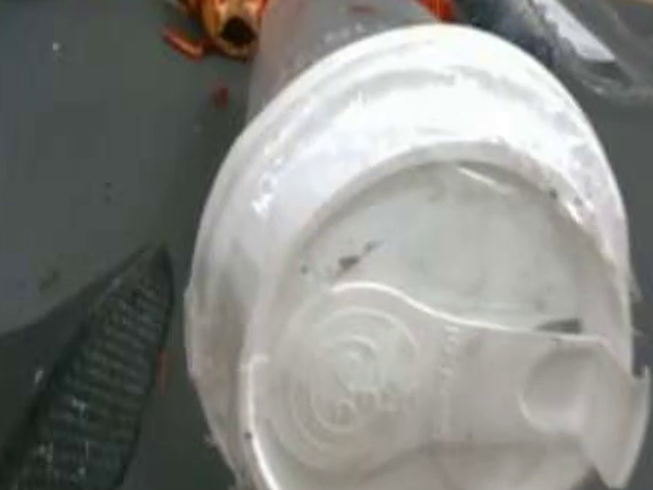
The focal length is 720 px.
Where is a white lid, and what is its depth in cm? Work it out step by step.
Position in the image: (414, 275)
Opposite edges: (193, 374), (624, 226)
Size in pixels = √((624 - 193)² + (374 - 226)²) = 456 px
True size ≈ 8.0 cm
Distance from the camera = focal length · true size / size in pixels = 720 · 8.0 / 456 = 12.6 cm
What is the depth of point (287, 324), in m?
0.117
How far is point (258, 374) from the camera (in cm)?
11.9
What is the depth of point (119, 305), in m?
0.098
